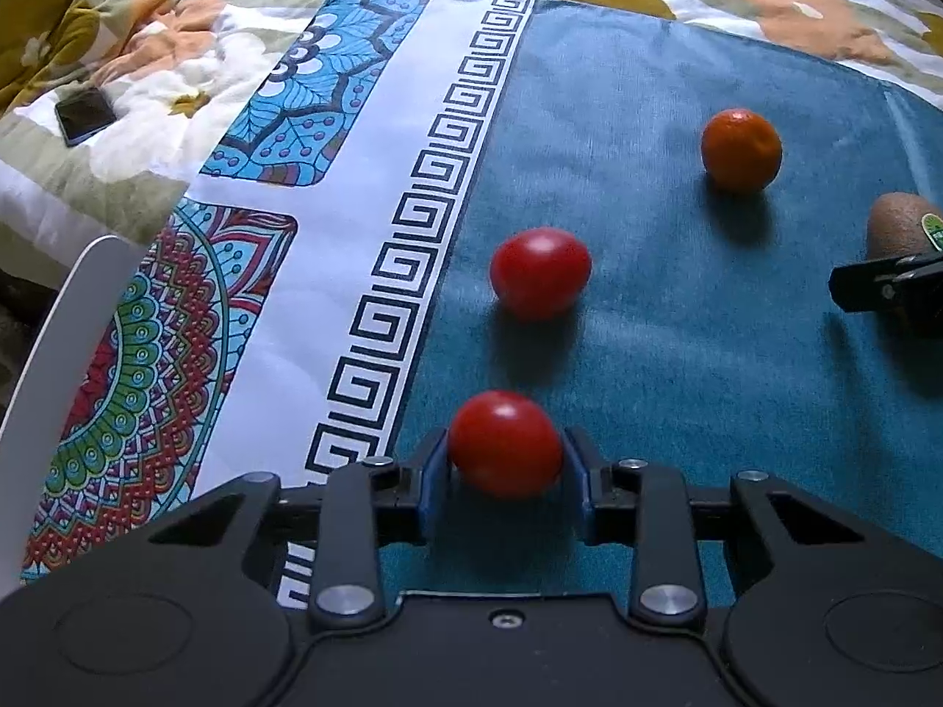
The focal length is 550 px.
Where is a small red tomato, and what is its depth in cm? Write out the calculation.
Position in the image: (506, 444)
Edges: (487, 493), (526, 398)
Apparent size = sqrt((526 - 487)^2 + (493 - 398)^2) = 103 px
Physical size: about 2.7 cm
Distance from the camera = focal length * physical size / apparent size = 550 * 2.7 / 103 = 14.4 cm
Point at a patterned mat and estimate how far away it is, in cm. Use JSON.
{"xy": [400, 117], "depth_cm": 24.0}
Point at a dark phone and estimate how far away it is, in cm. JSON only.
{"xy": [85, 115], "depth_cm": 53.3}
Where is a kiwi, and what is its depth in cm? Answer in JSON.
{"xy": [903, 235], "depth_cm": 17.8}
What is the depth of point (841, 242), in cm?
21.2
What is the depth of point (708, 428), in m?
0.173
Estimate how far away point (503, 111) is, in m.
0.244
